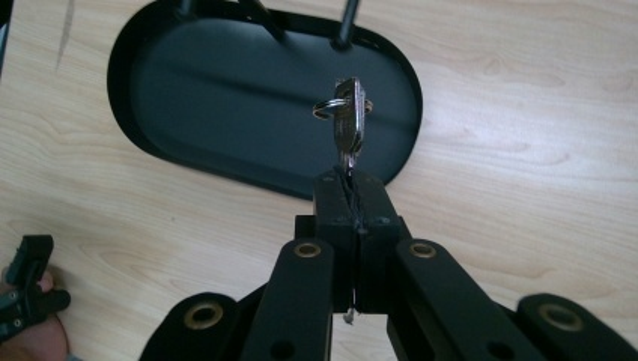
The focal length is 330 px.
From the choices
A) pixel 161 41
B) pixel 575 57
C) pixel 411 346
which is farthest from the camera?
pixel 161 41

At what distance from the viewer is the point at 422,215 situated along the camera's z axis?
0.295 m

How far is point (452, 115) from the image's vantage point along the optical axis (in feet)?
0.940

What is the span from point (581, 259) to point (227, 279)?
1.055 ft

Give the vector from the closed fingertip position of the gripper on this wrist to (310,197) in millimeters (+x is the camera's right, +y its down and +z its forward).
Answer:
(-16, 10, 197)

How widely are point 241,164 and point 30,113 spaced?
26.4 cm

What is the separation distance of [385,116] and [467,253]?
5.60 inches

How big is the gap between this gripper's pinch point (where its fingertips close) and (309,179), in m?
0.201

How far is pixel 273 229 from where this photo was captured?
0.321 metres

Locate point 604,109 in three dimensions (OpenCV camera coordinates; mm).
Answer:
(234, -58, 266)

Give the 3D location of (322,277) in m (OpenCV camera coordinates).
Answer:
(0.001, 0.019, 0.063)

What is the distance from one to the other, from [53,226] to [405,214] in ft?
1.278

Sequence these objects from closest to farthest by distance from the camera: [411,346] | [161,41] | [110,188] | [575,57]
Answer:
[411,346], [575,57], [161,41], [110,188]

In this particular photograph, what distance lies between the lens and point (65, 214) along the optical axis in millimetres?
367

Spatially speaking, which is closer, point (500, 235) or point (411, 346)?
point (411, 346)

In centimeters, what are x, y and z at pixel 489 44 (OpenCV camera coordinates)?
(14.7, -11.6, 27.8)

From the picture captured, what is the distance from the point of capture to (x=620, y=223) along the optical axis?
26.7 centimetres

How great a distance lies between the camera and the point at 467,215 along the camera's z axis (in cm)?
28.8

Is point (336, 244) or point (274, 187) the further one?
point (274, 187)

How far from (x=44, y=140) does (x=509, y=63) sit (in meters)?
0.486

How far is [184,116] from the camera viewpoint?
331mm

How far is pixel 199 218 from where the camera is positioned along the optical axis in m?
0.337

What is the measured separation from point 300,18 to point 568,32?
22.5cm

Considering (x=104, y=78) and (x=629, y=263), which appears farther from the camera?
(x=104, y=78)

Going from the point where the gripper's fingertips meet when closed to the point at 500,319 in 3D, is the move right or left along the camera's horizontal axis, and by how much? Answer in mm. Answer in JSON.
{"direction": "right", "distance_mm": 20}

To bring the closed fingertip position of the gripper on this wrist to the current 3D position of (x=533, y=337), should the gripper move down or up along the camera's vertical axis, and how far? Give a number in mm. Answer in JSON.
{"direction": "down", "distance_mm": 20}

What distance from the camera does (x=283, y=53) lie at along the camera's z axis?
0.308 meters
